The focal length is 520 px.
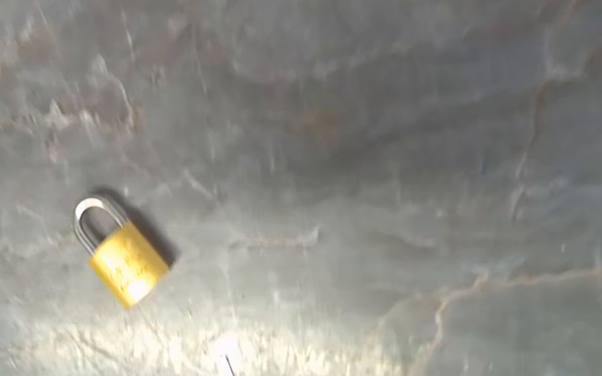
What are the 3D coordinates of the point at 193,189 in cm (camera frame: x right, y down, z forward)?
(-4.2, 0.1, 19.4)

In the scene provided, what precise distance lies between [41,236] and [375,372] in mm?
143

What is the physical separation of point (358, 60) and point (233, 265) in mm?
82

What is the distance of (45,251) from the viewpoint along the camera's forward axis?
199 millimetres

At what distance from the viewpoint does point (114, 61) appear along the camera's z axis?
19.1 centimetres

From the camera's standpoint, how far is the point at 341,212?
0.633 ft

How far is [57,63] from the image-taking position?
0.628 ft

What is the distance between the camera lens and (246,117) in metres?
0.19

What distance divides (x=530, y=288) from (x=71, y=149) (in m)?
0.17

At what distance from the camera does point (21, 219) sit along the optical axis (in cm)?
19.8

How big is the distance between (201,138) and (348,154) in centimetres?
5.3

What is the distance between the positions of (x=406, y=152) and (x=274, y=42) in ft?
0.19

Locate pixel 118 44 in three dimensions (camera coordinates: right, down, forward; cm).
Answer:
(-6.9, -5.1, 19.0)

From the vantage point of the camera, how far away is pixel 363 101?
7.46 inches

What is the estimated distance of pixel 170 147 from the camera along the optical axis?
193mm

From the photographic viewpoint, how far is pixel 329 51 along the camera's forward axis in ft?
0.62

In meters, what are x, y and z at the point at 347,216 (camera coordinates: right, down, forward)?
(0.015, 0.010, 0.193)

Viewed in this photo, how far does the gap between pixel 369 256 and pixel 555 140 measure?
67mm
